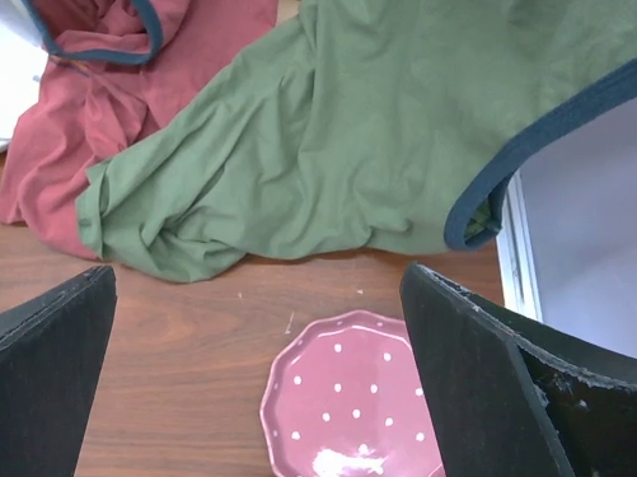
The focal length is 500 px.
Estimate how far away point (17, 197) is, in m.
0.569
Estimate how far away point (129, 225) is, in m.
0.515
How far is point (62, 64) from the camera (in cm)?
54.3
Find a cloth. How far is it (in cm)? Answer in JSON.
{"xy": [459, 34], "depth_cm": 37.5}
